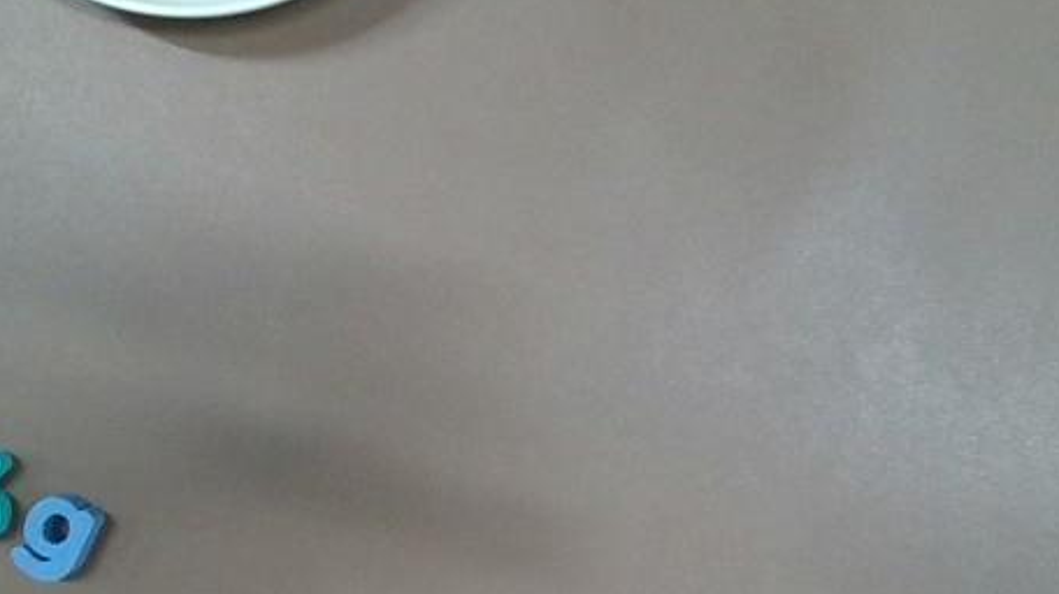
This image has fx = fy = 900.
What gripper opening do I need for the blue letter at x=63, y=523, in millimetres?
Just about 26 millimetres.
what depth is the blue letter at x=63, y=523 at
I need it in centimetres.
The camera is 34 centimetres from the blue letter at x=63, y=523.
